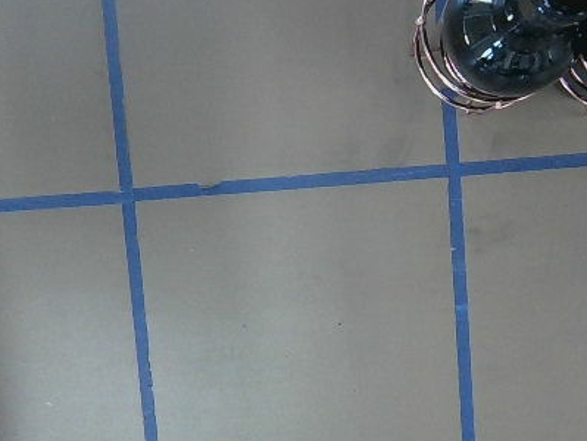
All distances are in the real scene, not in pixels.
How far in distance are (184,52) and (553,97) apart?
10.68 inches

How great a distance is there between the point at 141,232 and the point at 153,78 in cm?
11.5

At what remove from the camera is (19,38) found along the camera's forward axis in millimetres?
525

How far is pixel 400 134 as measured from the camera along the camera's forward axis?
49.4 centimetres

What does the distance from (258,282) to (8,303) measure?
0.637ft

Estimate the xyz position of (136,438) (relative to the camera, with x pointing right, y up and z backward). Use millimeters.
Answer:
(-121, -170, -543)

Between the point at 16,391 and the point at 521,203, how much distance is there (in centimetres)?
41.3

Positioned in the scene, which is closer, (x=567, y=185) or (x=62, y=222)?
(x=567, y=185)

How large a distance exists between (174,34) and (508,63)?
0.910 feet

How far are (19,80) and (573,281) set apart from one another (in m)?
0.437

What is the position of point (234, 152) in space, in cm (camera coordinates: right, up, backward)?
(-4.3, 5.1, -51.2)

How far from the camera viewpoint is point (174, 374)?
534 millimetres

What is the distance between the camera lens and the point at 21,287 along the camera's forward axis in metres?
0.544

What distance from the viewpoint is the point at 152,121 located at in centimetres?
51.8

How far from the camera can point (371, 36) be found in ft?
1.607

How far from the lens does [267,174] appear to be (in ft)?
1.673

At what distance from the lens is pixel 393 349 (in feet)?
1.670

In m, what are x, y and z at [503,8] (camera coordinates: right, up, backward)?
(0.092, 0.093, -0.290)

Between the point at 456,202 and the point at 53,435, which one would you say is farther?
the point at 53,435

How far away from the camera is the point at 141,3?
51.1 cm

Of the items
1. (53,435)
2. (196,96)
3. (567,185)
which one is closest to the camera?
(567,185)

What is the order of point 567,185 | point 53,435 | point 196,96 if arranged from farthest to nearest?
point 53,435 → point 196,96 → point 567,185

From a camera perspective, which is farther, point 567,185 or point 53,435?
point 53,435
